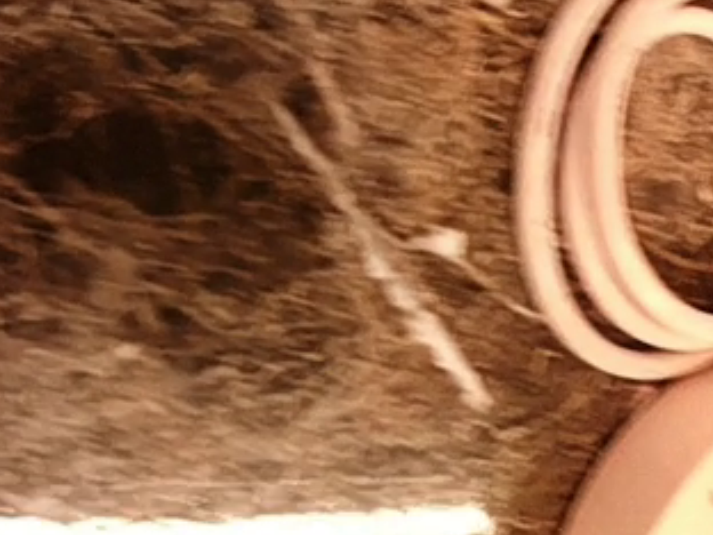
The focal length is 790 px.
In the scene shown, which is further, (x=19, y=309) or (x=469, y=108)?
(x=469, y=108)

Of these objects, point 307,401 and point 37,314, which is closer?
point 37,314

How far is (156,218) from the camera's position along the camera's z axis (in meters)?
0.14

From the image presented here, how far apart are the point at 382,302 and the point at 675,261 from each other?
3.39 inches

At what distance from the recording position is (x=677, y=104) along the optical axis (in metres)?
0.18

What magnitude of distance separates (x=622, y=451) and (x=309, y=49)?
0.425 ft

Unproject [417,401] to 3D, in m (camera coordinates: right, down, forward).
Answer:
(0.014, 0.030, 0.172)

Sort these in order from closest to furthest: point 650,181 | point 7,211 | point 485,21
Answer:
1. point 7,211
2. point 485,21
3. point 650,181

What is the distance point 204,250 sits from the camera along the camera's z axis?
145mm

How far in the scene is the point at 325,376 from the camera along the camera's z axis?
0.16 meters

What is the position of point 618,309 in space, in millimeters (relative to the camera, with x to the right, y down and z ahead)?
(62, 10, 178)

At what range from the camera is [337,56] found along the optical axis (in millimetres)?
147

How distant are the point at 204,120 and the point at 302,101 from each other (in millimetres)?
19

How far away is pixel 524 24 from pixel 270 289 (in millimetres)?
79

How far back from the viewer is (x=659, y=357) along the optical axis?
0.19m

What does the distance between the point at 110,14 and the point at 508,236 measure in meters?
0.10

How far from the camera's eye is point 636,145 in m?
0.18

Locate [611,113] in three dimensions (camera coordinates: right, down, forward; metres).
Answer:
(0.056, -0.033, 0.162)

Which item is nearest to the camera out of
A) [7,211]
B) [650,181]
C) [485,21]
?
[7,211]

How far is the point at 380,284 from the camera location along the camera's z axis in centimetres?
16.2

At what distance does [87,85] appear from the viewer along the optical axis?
5.11 inches

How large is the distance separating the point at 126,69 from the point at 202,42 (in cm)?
1.5

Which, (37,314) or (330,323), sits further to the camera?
(330,323)
